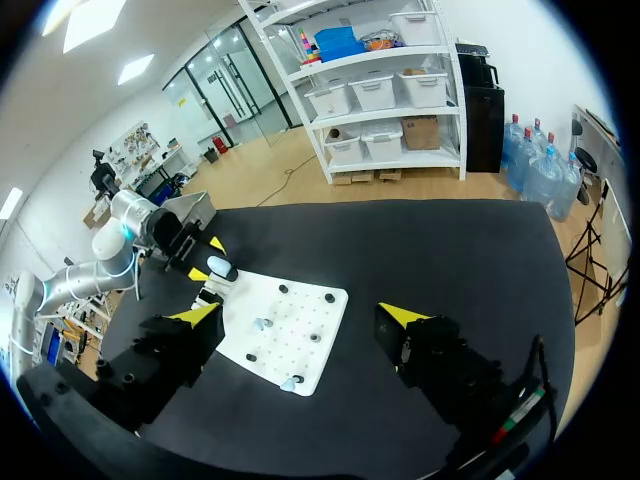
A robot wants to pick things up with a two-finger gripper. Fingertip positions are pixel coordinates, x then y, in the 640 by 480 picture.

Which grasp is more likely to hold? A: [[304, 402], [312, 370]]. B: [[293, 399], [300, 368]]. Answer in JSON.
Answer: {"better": "B", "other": "slips"}

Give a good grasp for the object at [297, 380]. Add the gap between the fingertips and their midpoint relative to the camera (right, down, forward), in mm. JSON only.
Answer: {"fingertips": [[284, 378], [309, 388]], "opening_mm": 37, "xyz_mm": [-13, 185, 213]}

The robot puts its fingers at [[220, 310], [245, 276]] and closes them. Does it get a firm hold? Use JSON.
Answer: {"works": false, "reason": "misses"}

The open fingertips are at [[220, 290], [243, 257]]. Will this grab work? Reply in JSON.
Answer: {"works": true}

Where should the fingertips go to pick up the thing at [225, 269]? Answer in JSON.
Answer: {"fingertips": [[220, 283], [230, 261]]}

